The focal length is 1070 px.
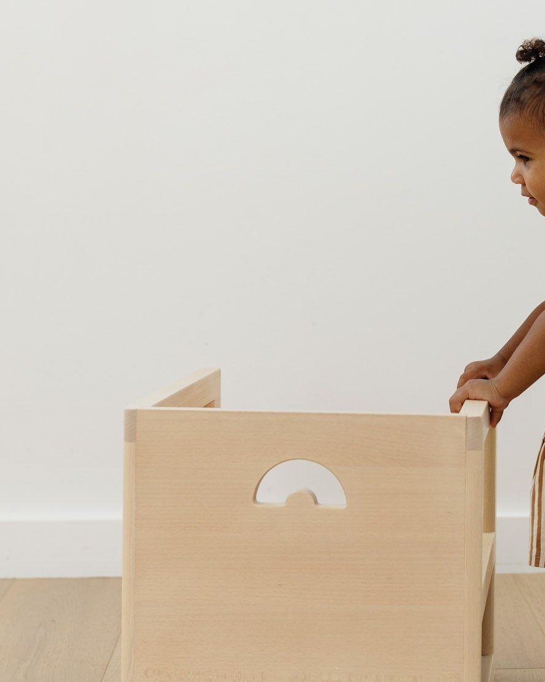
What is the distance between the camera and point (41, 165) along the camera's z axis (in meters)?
1.34

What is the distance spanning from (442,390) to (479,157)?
0.30 metres

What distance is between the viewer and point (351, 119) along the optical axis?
134 cm

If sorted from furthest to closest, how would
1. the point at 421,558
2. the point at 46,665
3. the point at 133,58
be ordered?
1. the point at 133,58
2. the point at 46,665
3. the point at 421,558

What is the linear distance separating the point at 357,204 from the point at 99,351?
378 millimetres

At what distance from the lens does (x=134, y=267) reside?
1356 mm

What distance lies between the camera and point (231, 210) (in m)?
1.35

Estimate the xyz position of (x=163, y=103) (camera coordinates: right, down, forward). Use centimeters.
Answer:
(-14, -30, 133)

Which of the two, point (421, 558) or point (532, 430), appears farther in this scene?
point (532, 430)

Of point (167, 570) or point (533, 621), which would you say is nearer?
point (167, 570)

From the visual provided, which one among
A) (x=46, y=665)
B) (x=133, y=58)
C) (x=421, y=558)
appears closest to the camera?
(x=421, y=558)

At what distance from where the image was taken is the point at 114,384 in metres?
1.37

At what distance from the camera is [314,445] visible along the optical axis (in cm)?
83

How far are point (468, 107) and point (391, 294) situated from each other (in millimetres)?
258

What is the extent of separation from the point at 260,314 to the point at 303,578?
0.57 metres

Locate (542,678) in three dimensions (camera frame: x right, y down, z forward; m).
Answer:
(0.26, 0.32, 1.07)

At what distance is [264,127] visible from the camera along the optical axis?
1339mm

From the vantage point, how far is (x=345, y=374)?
1370mm

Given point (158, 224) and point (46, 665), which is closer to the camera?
point (46, 665)

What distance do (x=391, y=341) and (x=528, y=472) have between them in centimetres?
24

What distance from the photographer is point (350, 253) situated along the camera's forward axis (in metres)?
1.36

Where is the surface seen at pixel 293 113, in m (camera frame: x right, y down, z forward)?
(0.03, -0.29, 1.34)

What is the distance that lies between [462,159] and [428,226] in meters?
0.10
